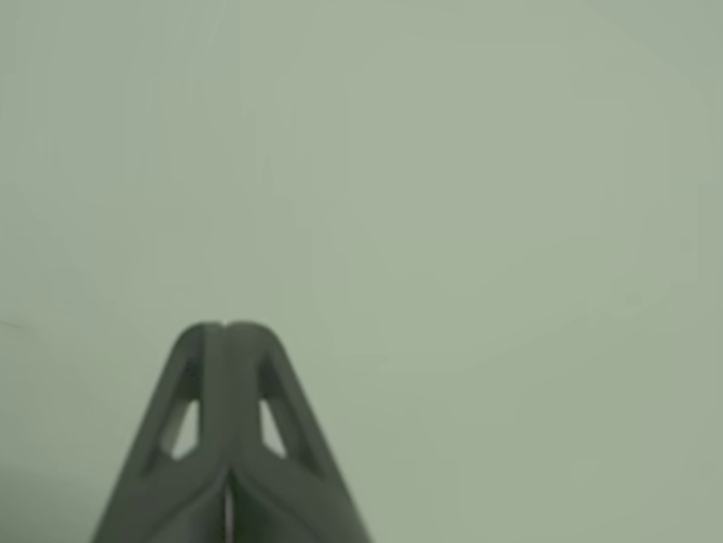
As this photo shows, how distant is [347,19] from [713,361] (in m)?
0.357

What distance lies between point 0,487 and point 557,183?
0.536 m

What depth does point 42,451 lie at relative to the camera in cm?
68.9

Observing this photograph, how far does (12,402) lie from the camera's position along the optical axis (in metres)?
0.657

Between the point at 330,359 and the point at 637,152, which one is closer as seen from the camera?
the point at 637,152

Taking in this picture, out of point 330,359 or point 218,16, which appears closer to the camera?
point 218,16

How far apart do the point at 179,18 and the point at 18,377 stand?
0.332 meters

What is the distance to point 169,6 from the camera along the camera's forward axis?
47.4 centimetres

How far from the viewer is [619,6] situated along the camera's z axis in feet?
1.579

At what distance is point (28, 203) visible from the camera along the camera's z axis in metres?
0.550

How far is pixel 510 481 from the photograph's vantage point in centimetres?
70.2

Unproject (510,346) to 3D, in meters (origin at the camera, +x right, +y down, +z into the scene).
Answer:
(0.104, 0.054, 0.621)

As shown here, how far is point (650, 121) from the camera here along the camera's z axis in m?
0.522

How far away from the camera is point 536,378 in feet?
2.100

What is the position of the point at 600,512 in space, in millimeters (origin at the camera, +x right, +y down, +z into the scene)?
(190, 196, 719)

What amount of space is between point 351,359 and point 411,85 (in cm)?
22.0

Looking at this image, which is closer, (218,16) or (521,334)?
(218,16)

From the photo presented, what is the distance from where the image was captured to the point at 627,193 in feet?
1.804

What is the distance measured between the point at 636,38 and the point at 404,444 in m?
0.350

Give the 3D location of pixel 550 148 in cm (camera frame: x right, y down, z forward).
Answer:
(11.4, -7.6, 53.3)

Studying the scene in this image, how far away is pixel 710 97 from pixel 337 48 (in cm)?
21.8
